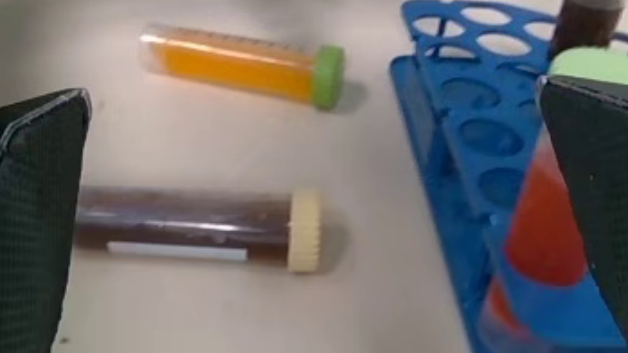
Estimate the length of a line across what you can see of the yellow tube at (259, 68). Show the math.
True span ≈ 11.4 cm
Edges: (142, 55), (341, 78)
Span in pixels = √((341 − 142)² + (78 − 55)²) = 200 px
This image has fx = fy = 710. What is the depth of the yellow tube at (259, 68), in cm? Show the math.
Depth = focal length × true span ÷ span in pixels = 710 × 11.4 ÷ 200 = 40.5 cm
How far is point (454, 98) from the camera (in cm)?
32.7
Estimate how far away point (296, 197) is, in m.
0.280
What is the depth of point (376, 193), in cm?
33.1
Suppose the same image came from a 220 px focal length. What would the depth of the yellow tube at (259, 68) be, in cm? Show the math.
Depth = focal length × true span ÷ span in pixels = 220 × 11.4 ÷ 200 = 12.5 cm
